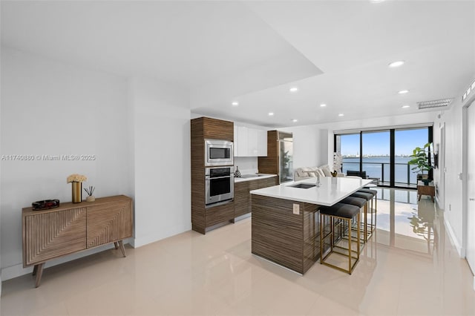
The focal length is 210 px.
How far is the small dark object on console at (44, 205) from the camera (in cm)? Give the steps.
Endpoints: (31, 206), (60, 202)
Actual size ~ 32.6 cm
Size in pixels = sqrt((60 - 31)**2 + (206 - 202)**2) = 29 px
Distance = focal length * actual size / size in pixels = 210 * 32.6 / 29 = 236.1 cm
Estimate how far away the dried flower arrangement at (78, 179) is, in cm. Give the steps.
Endpoints: (66, 178), (86, 177)
Actual size ~ 25.3 cm
Size in pixels = sqrt((86 - 66)**2 + (178 - 177)**2) = 20 px
Distance = focal length * actual size / size in pixels = 210 * 25.3 / 20 = 265.6 cm
